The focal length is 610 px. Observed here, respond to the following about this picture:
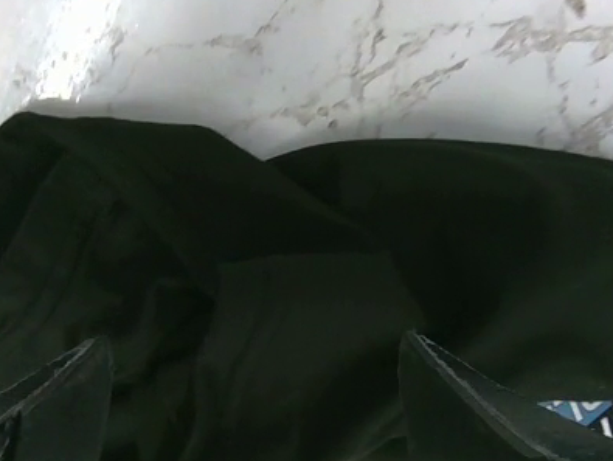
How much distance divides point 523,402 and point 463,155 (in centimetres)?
11.1

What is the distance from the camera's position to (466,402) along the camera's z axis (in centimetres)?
10.3

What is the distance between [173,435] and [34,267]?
2.77 inches

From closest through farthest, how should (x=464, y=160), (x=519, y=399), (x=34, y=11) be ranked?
1. (x=519, y=399)
2. (x=34, y=11)
3. (x=464, y=160)

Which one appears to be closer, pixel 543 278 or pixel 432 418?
pixel 432 418

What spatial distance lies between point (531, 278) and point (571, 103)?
0.218ft

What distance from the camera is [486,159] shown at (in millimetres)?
200

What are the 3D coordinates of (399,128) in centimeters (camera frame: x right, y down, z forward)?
(3.0, -3.4, 20.7)

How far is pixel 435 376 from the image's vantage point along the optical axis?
12.1 cm

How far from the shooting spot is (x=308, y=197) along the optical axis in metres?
0.190

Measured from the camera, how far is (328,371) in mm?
187

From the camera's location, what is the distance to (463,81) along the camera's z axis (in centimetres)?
20.5

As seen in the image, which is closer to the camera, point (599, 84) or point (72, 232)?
point (72, 232)

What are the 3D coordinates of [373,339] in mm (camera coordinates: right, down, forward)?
(20, 33, 184)

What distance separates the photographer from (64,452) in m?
0.108

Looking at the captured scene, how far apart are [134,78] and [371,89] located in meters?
0.075

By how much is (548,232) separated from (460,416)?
10.2cm

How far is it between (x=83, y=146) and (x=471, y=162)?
0.120 meters

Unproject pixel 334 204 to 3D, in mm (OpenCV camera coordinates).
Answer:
(9, -8, 197)

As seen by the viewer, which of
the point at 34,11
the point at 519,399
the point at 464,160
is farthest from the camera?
the point at 464,160

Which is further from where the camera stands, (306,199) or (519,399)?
(306,199)

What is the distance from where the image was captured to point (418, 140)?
20.6 cm

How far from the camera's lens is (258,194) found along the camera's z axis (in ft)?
0.615
